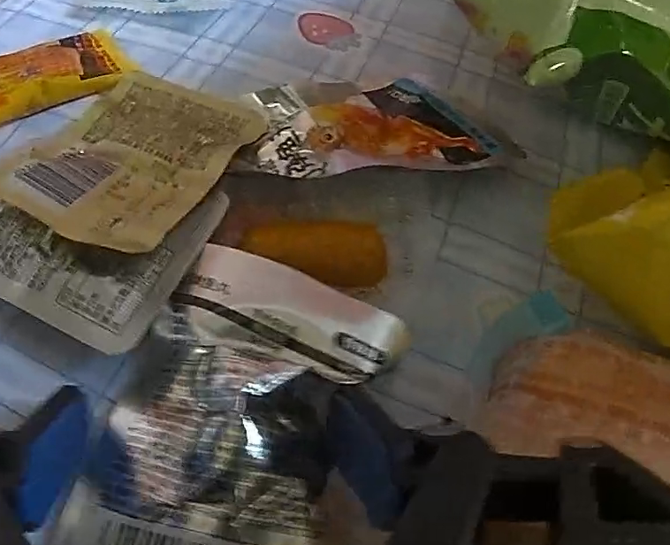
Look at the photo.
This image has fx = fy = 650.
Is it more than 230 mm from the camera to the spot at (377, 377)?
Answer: No.
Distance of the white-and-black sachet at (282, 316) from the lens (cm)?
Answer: Around 16.7 cm.
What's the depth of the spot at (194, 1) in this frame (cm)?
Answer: Around 25.5 cm.
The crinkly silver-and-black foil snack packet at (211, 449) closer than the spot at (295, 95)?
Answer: Yes.
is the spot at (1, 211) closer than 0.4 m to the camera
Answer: Yes.
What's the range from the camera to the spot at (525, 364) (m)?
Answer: Around 0.140 m.
